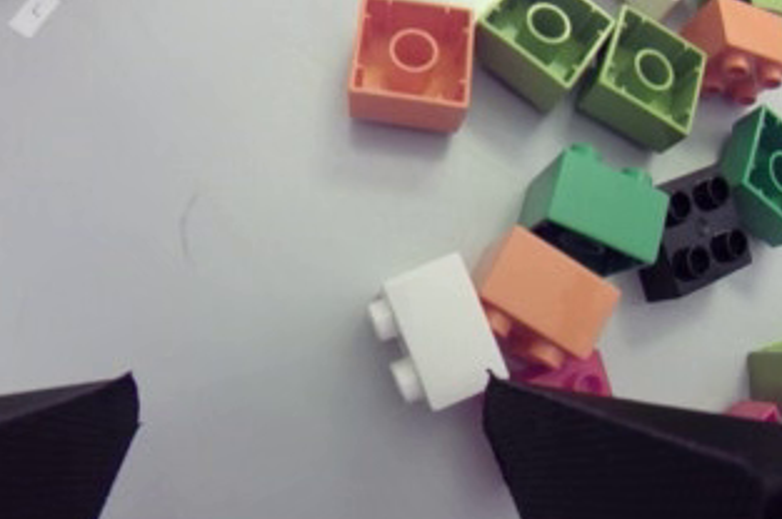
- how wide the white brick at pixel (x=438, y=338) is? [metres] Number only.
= 0.020
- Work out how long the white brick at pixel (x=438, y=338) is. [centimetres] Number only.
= 3.2
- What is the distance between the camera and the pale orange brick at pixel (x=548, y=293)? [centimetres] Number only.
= 12.1
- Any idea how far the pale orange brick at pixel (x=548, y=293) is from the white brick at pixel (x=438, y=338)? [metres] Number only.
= 0.028
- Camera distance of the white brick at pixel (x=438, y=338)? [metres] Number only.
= 0.122
